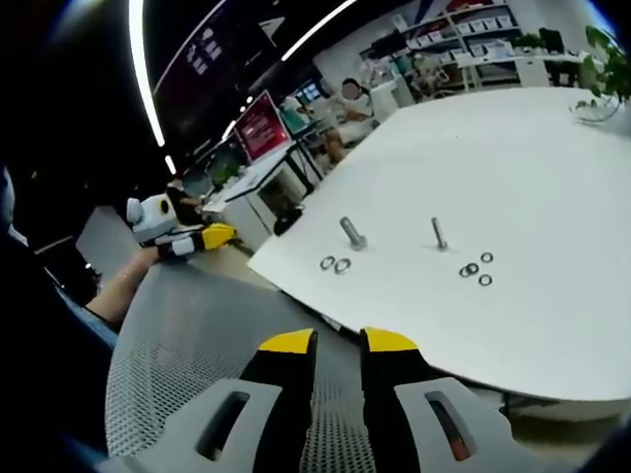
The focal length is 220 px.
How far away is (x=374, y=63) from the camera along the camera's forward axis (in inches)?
129.11

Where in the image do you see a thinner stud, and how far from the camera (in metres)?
[437, 233], 0.280 metres

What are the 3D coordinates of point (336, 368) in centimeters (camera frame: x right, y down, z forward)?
(2.5, 16.6, 23.8)

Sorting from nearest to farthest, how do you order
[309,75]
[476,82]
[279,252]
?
1. [279,252]
2. [476,82]
3. [309,75]

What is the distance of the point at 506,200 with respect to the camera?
0.265 meters

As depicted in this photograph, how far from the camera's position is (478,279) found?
0.730 ft

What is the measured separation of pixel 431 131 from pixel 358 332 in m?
0.699

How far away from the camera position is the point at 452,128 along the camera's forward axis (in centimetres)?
56.0

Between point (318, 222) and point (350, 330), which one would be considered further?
point (318, 222)

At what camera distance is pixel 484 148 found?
0.390m

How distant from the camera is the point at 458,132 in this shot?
516 mm

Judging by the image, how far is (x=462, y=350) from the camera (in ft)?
0.582

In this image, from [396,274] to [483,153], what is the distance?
0.387 m

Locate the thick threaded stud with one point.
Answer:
[353, 233]

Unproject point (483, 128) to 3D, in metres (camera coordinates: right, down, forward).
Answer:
(0.501, -0.329, 0.453)

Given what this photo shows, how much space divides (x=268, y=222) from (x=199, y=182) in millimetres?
3480

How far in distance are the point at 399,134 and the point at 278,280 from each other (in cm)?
71.1

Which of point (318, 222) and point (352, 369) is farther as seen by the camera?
point (318, 222)

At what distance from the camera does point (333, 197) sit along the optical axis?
0.664m
